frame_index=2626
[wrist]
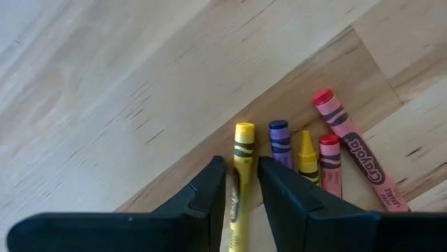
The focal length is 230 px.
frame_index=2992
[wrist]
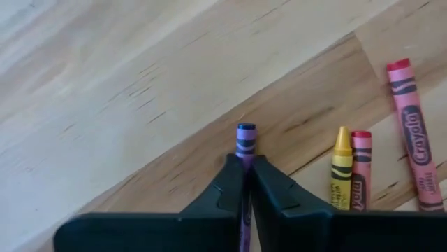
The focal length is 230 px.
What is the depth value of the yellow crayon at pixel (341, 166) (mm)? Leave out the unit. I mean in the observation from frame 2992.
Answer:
90
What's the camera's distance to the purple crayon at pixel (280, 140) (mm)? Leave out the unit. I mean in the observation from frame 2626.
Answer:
88
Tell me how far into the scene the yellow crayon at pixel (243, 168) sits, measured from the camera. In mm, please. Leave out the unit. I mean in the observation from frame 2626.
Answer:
95
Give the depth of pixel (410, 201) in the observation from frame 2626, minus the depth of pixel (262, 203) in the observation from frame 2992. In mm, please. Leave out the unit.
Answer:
24
